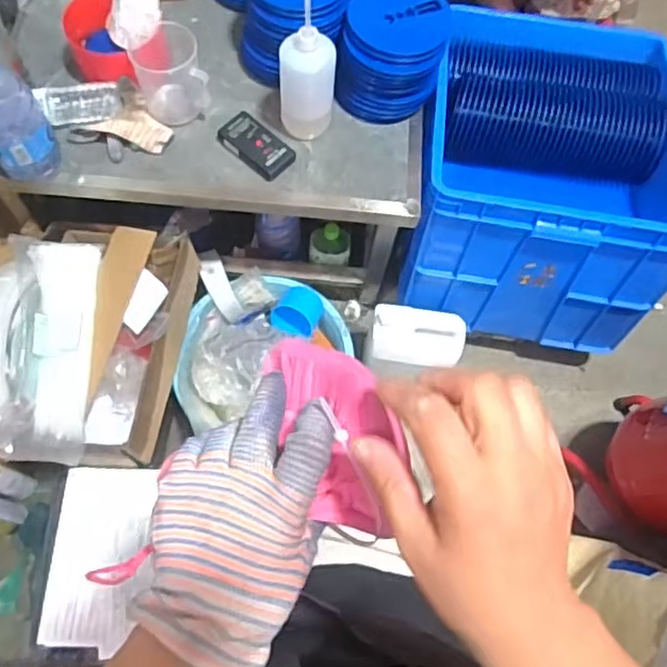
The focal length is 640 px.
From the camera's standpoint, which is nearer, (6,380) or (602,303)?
(6,380)

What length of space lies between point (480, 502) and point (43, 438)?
0.935m

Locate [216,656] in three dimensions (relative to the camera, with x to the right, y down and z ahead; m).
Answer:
(-0.056, 0.155, 0.312)

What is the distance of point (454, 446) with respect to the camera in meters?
0.279

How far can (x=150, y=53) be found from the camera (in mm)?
1063

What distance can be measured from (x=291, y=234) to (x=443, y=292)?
34.2 cm

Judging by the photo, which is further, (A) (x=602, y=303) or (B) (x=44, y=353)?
(A) (x=602, y=303)

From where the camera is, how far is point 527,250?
1130 mm

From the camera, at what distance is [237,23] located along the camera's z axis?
1.142 metres

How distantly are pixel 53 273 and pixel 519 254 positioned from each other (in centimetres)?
82.0

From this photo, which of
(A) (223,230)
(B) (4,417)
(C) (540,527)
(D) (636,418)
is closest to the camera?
(C) (540,527)

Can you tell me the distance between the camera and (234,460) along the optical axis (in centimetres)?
34.0

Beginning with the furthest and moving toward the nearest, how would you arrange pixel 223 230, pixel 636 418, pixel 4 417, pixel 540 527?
pixel 223 230, pixel 636 418, pixel 4 417, pixel 540 527

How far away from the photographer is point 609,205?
1.285 m

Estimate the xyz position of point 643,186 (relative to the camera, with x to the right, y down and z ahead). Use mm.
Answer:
(610, -290, 1275)

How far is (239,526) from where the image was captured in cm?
31.9

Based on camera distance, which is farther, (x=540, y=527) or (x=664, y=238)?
(x=664, y=238)

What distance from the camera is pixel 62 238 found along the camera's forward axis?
1.182 metres

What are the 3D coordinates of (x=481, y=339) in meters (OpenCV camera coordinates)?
(0.319, 0.012, 1.402)

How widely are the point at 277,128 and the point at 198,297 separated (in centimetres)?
37.1

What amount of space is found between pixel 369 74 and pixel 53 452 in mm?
817

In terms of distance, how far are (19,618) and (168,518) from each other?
990 millimetres

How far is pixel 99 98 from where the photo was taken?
1057 millimetres
